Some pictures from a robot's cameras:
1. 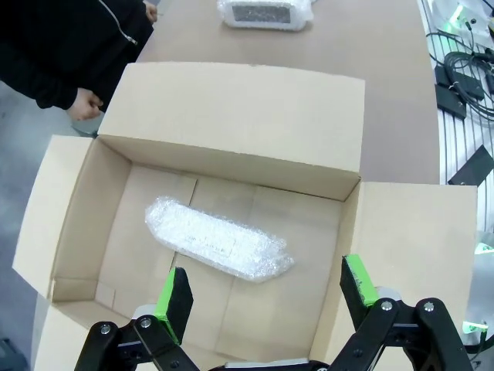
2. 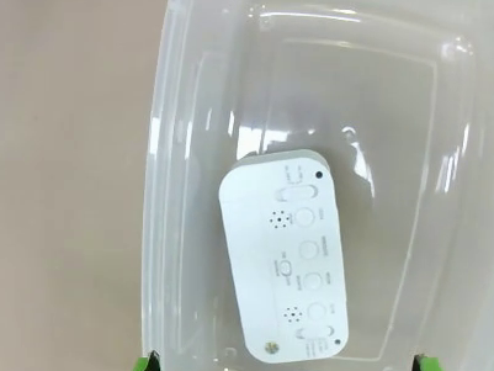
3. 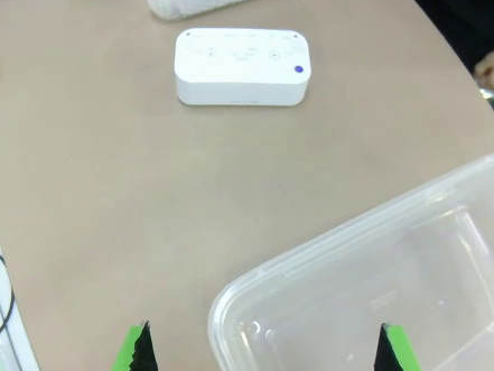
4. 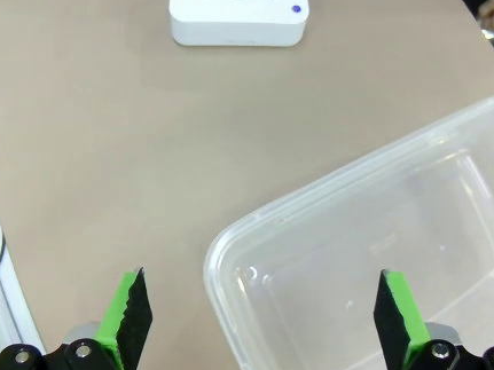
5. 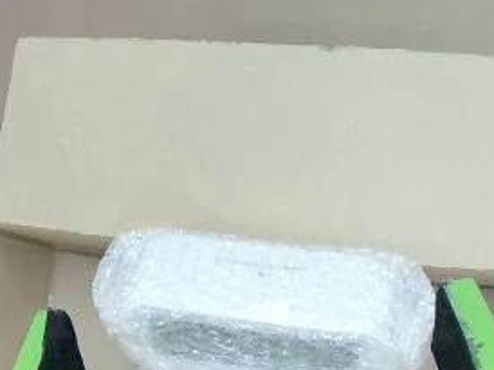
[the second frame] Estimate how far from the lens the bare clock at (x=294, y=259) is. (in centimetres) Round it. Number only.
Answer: 28
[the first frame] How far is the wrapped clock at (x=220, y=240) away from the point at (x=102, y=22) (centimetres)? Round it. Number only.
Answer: 59
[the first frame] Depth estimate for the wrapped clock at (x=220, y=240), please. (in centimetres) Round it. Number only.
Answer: 31
